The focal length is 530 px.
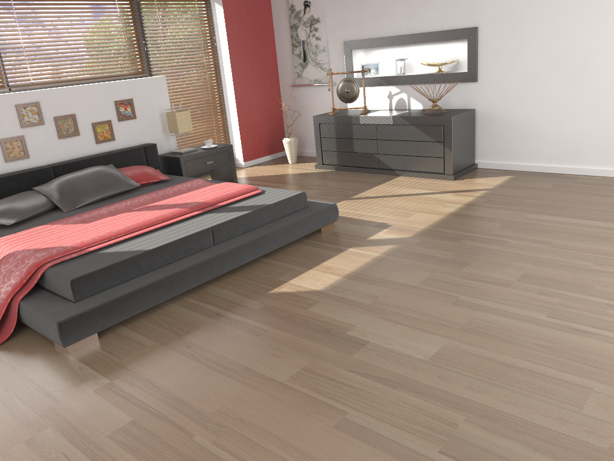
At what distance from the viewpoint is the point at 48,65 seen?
16.2ft

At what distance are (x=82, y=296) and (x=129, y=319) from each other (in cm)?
29

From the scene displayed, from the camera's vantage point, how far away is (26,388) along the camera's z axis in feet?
7.75

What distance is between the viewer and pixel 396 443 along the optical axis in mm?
1819

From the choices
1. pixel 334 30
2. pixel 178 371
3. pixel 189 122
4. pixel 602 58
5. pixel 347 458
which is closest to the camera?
pixel 347 458

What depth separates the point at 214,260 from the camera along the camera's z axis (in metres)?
3.21

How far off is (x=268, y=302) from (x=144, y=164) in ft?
9.63

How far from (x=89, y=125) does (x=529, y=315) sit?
421cm

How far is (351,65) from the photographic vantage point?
20.1 feet

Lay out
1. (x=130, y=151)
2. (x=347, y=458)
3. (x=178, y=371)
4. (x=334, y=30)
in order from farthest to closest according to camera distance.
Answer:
(x=334, y=30) → (x=130, y=151) → (x=178, y=371) → (x=347, y=458)

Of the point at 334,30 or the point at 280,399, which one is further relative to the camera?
the point at 334,30

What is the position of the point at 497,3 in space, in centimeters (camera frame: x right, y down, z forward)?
(176, -209, 490)

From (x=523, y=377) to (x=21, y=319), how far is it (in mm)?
2526

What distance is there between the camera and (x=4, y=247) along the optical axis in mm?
3283

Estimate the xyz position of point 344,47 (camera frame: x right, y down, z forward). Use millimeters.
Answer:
(431, -2099, 6112)

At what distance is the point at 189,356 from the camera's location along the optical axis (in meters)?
2.49

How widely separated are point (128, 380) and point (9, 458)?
532mm

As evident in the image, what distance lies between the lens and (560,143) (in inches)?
193

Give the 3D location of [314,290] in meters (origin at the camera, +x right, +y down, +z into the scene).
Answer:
(0.04, 0.34, 3.04)

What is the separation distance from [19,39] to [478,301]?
446 centimetres

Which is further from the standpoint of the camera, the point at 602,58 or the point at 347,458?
the point at 602,58

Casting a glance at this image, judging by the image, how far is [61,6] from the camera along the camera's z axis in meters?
5.00

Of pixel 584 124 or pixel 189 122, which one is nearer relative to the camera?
pixel 584 124
